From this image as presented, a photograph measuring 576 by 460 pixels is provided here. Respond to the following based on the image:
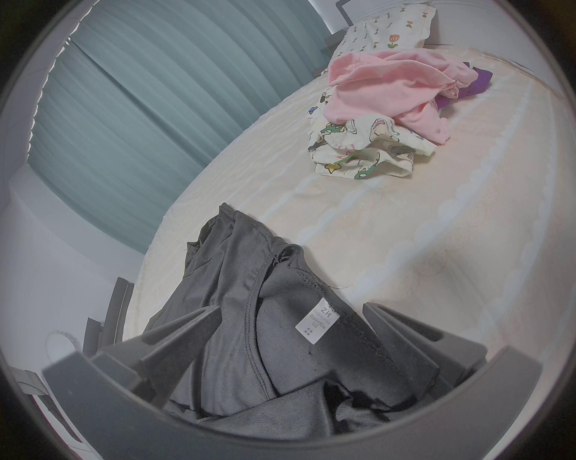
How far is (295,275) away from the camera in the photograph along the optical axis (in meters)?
0.13

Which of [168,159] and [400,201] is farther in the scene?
[168,159]

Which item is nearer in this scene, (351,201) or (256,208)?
(351,201)

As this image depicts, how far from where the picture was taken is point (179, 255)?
374 mm

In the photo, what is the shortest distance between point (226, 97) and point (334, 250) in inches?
56.65

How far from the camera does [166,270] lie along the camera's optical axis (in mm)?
394

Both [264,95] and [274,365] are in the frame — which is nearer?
[274,365]

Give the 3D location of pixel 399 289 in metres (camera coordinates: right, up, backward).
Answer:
(0.078, -0.041, -0.090)

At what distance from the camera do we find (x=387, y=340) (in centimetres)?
6.1

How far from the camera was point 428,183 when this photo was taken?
11.0 centimetres

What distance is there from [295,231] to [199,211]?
1.345ft

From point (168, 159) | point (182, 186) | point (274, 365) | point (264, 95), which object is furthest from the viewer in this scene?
point (182, 186)

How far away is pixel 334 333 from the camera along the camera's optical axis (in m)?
0.10

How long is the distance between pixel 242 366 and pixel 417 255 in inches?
7.11

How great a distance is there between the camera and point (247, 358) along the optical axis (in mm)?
119

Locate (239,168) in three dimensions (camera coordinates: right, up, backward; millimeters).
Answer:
(-146, 188, -440)

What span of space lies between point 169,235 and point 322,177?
71.6cm

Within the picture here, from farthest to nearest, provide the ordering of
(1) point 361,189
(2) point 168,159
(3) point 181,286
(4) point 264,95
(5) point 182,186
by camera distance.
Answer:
(5) point 182,186, (2) point 168,159, (4) point 264,95, (3) point 181,286, (1) point 361,189

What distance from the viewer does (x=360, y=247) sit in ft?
0.40

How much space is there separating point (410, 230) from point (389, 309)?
68 millimetres

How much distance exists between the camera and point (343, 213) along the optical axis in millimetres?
151

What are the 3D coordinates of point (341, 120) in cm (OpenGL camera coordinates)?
(7.3, 14.8, -17.7)

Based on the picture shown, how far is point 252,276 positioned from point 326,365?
0.11 metres
